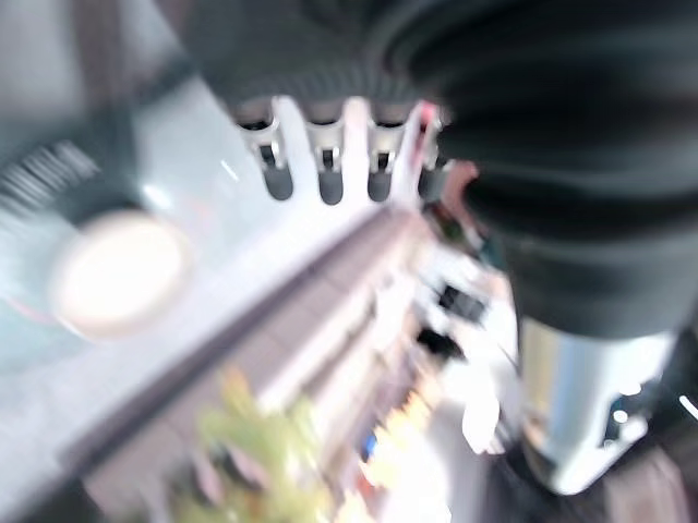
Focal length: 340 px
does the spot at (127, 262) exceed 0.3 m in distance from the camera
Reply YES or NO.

YES

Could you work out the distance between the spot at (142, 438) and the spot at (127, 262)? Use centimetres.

100.1 cm

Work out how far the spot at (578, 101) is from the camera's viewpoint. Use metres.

0.064 m

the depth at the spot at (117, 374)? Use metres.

1.154 m

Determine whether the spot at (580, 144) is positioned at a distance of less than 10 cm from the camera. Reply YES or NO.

YES

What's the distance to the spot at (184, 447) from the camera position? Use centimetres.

119.9 cm

